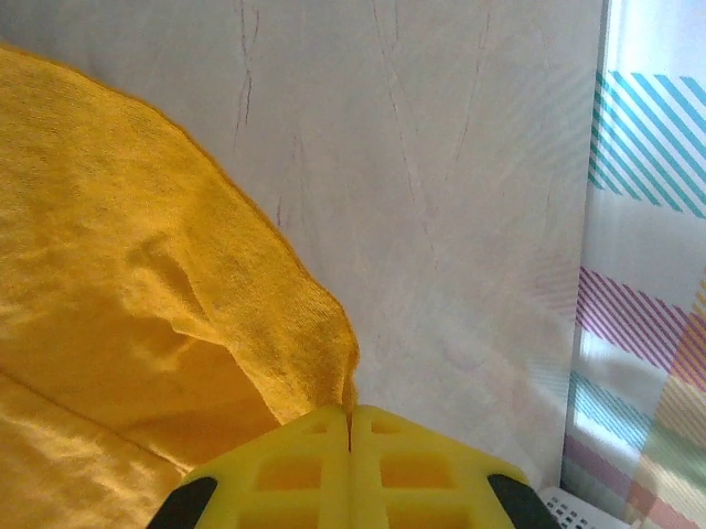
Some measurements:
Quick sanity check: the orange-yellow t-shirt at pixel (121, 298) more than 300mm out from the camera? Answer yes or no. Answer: no
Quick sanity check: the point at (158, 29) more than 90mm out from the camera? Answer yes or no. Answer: yes
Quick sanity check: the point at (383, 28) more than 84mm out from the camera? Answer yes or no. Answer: yes
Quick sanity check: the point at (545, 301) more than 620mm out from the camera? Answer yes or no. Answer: no
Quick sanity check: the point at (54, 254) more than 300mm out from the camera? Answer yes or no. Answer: no
